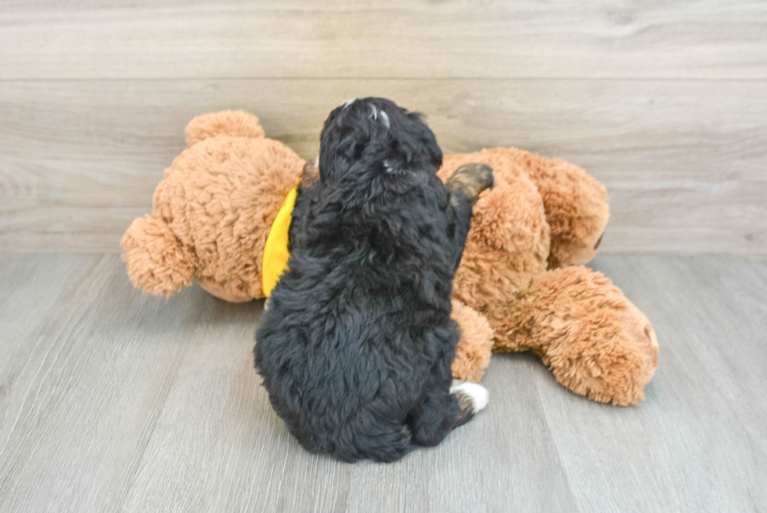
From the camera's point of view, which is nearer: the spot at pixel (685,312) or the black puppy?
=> the black puppy
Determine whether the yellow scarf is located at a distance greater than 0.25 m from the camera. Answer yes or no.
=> yes
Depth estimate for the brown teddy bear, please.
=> 0.623 m
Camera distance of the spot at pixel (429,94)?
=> 0.690 m
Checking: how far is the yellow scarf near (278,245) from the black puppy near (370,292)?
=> 0.133 m
